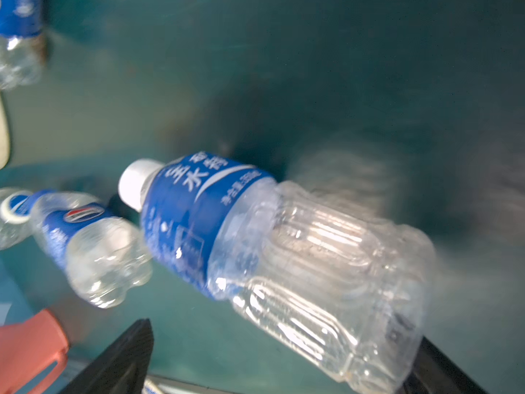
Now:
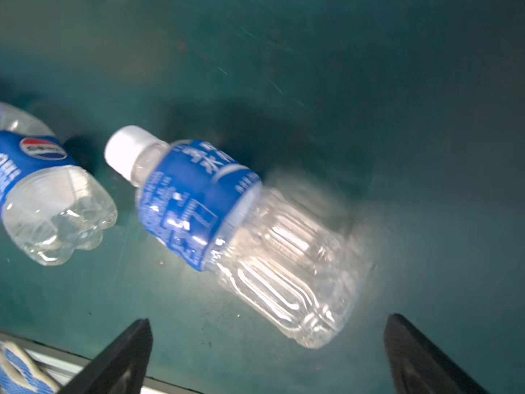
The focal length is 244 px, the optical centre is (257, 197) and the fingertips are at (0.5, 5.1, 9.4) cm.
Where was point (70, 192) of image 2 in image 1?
[103, 240]
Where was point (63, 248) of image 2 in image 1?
[115, 289]
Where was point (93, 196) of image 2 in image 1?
[123, 237]
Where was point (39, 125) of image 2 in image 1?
[85, 197]
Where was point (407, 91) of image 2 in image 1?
out of view
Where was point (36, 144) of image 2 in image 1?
[78, 212]
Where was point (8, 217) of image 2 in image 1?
[70, 276]
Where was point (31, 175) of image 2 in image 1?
[74, 237]
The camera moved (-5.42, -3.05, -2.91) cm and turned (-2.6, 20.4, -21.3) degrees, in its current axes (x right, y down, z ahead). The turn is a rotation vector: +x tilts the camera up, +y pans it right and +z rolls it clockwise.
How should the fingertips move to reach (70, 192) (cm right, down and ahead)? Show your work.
Same point in image 1: (103, 240)
Lens distortion: small
With the camera's turn undone = (103, 240) rotated by (2.6, -20.4, 21.3) degrees = (-67, 141)
Disparity in x = -67 − 70 = -137 px
Pixels from centre = -67 − 257 = -324 px
Depth = (focal length × move right − pixels from centre × move ahead) / disparity = (244 × (-5.42) − (-324) × (-2.91)) / (-137) = (-1322.48 − 942.84) / (-137) = -2265.32 / (-137) = 16.5 cm
Right of the camera = (x − centre x) × depth / focal length = (70 − 257) × 16.5 / 244 = -12.6 cm
Down from the camera = (y − centre y) × depth / focal length = (192 − 197) × 16.5 / 244 = -0.3 cm
Offset = (right, down, depth) − fingertips = (-12.6, -0.3, 16.5) − (0.5, 5.1, 9.4) = (-13.1, -5.4, 7.1) cm
Between the fingers? no
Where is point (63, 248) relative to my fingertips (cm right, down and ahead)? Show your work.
Same point in image 1: (115, 289)
Lens distortion: small
With the camera's turn undone = (115, 289) rotated by (2.6, -20.4, 21.3) degrees = (-71, 211)
Disparity in x = -71 − 63 = -134 px
Pixels from centre = -71 − 257 = -328 px
Depth = (focal length × move right − pixels from centre × move ahead) / disparity = (244 × (-5.42) − (-328) × (-2.91)) / (-134) = (-1322.48 − 954.48) / (-134) = -2276.96 / (-134) = 17.0 cm
Right of the camera ≈ -13.6 cm
Down from the camera ≈ 3.3 cm
Offset = (right, down, depth) − fingertips = (-13.6, 3.3, 17.0) − (0.5, 5.1, 9.4) = (-14.1, -1.8, 7.6) cm
Between the fingers? no
